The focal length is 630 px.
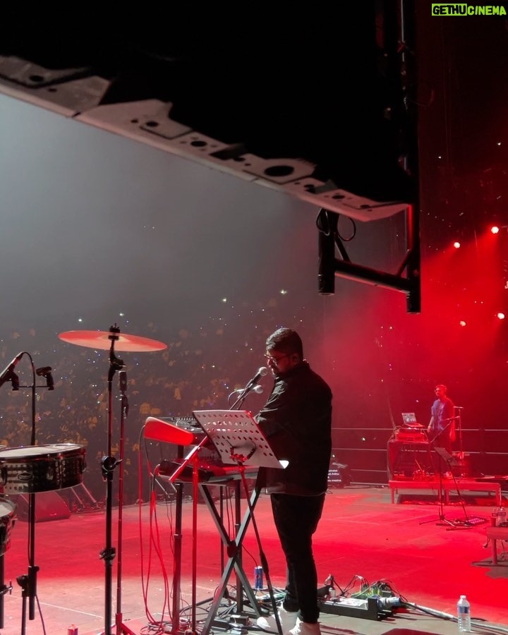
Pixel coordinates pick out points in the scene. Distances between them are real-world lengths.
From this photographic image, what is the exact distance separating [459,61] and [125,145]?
9228 millimetres

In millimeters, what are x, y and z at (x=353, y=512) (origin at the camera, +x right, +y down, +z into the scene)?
(1486, 2905, 9352)

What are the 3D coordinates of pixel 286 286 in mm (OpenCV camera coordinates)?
(754, -705, 14430)

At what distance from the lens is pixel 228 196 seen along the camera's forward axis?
625 inches

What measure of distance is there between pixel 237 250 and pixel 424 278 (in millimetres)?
4564

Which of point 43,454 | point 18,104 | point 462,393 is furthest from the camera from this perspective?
point 18,104

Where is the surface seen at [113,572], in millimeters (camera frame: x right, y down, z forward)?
(-1264, 2291, 5641)

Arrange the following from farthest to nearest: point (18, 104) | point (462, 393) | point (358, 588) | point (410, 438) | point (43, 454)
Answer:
point (18, 104), point (462, 393), point (410, 438), point (358, 588), point (43, 454)

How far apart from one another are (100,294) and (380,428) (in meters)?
8.09

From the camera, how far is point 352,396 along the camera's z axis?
13891mm

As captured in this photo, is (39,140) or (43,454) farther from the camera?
(39,140)

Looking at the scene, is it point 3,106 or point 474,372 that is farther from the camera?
point 3,106

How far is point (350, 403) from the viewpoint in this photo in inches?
547

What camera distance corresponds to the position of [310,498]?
3.77m

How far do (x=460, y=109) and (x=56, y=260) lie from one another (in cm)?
1098

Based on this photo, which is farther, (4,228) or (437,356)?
(4,228)

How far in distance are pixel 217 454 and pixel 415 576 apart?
8.86 ft

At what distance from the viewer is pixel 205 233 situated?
1598cm

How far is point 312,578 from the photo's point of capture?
370 cm

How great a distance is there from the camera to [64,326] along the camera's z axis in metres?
15.0

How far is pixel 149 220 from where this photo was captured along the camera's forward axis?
16.5m

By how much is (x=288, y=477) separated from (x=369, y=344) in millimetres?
10463

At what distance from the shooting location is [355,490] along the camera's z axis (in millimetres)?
12266
